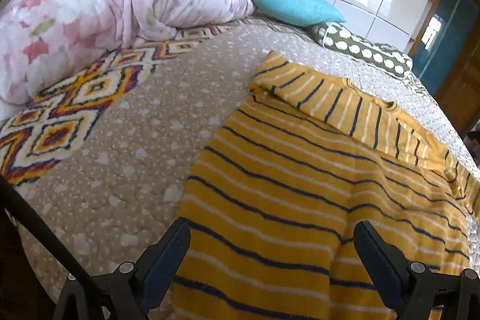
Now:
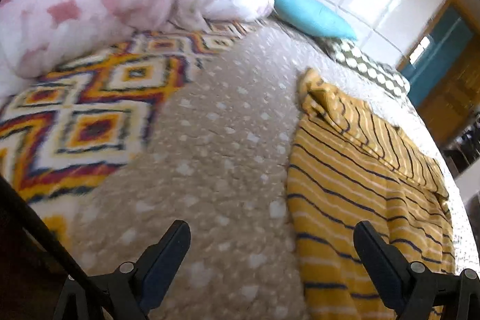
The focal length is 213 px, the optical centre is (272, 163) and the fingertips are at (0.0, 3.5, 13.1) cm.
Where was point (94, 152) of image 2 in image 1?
[50, 153]
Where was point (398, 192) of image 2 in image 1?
[371, 174]
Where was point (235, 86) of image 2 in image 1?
[177, 82]
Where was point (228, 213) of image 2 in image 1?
[121, 196]
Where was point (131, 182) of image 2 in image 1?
[61, 171]
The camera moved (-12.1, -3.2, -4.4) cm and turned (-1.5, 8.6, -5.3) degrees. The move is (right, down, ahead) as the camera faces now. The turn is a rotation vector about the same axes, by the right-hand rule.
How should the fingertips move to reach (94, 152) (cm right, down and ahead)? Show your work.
Same point in image 1: (50, 153)
Lens distortion: too large to triangulate
Estimated depth ≈ 15.0 cm
Right of the camera ≈ -17.0 cm
Down from the camera ≈ -1.0 cm
From the fingertips = (right, down, depth) − fingertips = (-17.0, -1.0, 15.0) − (0.0, 3.5, 13.1) = (-17.0, -4.5, 1.9) cm
If I closed now, would that point be between the fingertips? no
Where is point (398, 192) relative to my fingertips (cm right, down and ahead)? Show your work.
Same point in image 1: (371, 174)
Lens distortion: too large to triangulate
Estimated depth ≈ 29.6 cm
Right of the camera ≈ 20.2 cm
Down from the camera ≈ 4.7 cm
From the fingertips = (right, down, depth) − fingertips = (20.2, 4.7, 29.6) − (0.0, 3.5, 13.1) = (20.2, 1.2, 16.5) cm
If I closed now, would that point be between the fingertips? no
